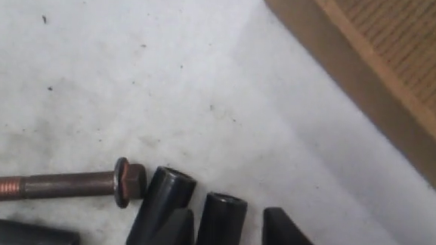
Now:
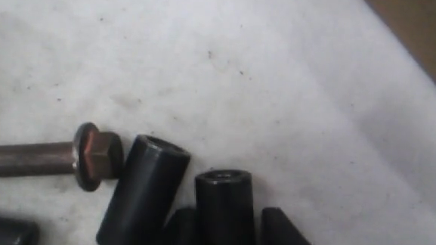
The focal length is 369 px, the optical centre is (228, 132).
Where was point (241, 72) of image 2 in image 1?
[234, 120]
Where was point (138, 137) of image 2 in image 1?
[159, 167]
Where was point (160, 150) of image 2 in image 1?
[175, 176]
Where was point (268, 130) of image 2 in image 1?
[254, 163]
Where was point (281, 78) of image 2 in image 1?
[263, 124]
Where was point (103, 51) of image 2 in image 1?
[134, 105]
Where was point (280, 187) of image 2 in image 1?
[264, 207]
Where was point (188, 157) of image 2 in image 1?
[194, 183]
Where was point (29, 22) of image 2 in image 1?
[80, 84]
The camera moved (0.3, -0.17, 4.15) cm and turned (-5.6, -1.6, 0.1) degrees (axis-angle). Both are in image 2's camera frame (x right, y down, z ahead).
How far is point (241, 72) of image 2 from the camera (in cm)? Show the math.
Match in image 1: (234, 120)
Lens distortion: small
Corrected for the turn = (234, 120) rotated by (5.6, 1.6, -0.1) degrees = (244, 84)
Disparity in y = 84 - 72 = 12 px
Pixels from centre = 84 - 132 = -48 px
Depth = (focal length * move down - pixels from centre * move ahead) / disparity = (369 * (-0.17) - (-48) * 4.15) / 12 = (-62.73 - (-199.2)) / 12 = 136.47 / 12 = 11.4 cm
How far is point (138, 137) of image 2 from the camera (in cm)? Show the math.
Match in image 1: (159, 167)
Lens distortion: small
Corrected for the turn = (159, 167) rotated by (5.6, 1.6, -0.1) degrees = (170, 131)
Disparity in x = 170 - 138 = 32 px
Pixels from centre = 170 - 228 = -58 px
Depth = (focal length * move right - pixels from centre * move ahead) / disparity = (369 * 0.3 - (-58) * 4.15) / 32 = (110.7 - (-240.7)) / 32 = 351.4 / 32 = 11.0 cm
